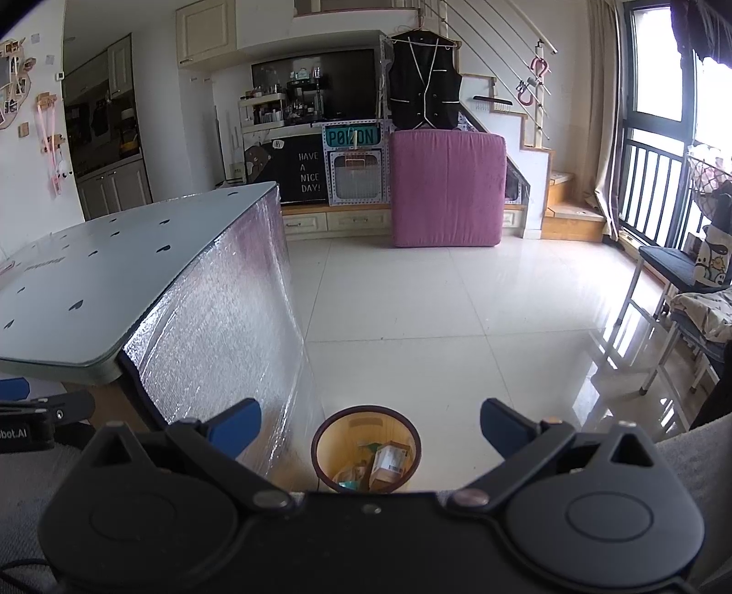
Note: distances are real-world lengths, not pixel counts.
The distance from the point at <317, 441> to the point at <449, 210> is 6 ft.
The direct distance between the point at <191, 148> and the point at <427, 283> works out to 6 ft.
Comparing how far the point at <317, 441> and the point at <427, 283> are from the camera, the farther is the point at <427, 283>.
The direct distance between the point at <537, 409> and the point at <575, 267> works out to 4 ft.
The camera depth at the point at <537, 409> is 4 ft.
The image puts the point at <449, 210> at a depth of 7 ft.
